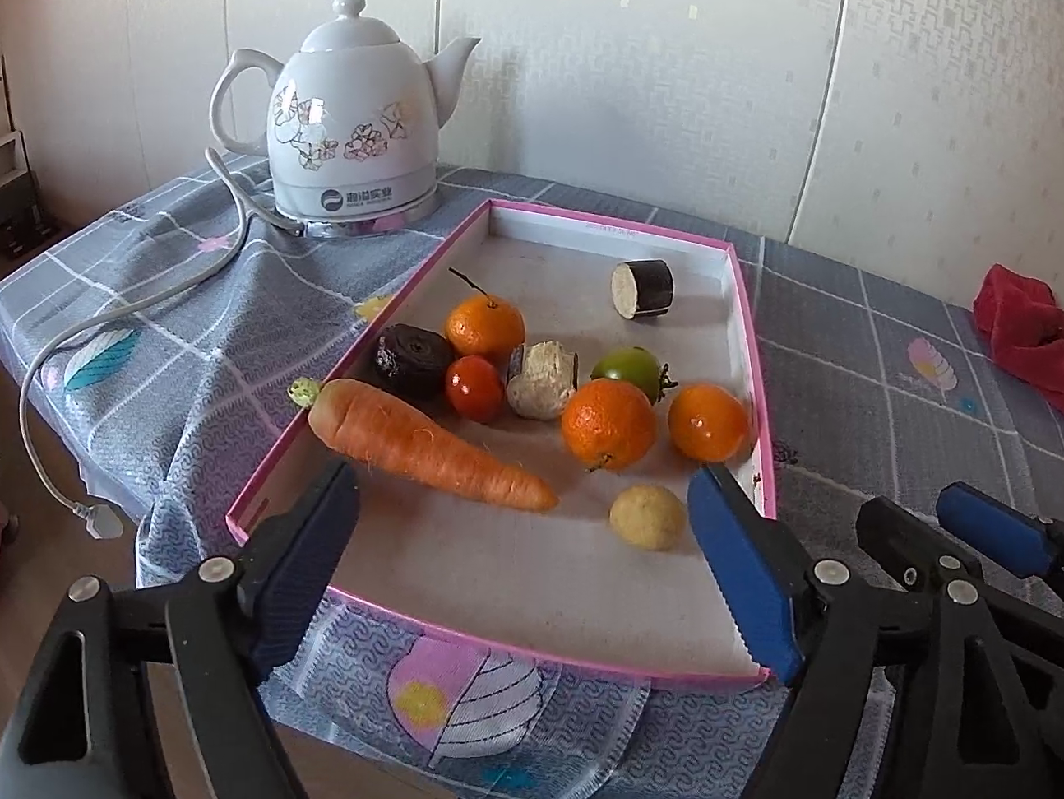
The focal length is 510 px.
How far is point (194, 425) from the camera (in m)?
0.18
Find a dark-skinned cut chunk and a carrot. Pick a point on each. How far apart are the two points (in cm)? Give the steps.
Dark-skinned cut chunk: at (644, 290), depth ≈ 28.6 cm
Carrot: at (428, 450), depth ≈ 18.3 cm
Gap across the image ≈ 12.5 cm
Depth gap = 28.6 − 18.3 = 10.3 cm
Total distance = √(gap across the image² + depth gap²) = √(12.5² + 10.3²) = 16.2 cm
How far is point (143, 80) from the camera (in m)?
0.69
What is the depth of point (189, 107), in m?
0.68
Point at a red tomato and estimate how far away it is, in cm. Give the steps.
Pixel: (475, 386)
Edge pixels: (474, 355), (474, 420)
Size in the image = 420 − 355 = 65 px
True size ≈ 2.9 cm
Distance from the camera = focal length × true size ÷ size in the image = 510 × 2.9 ÷ 65 = 22.8 cm
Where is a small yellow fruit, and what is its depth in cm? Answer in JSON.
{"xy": [648, 517], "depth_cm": 16.9}
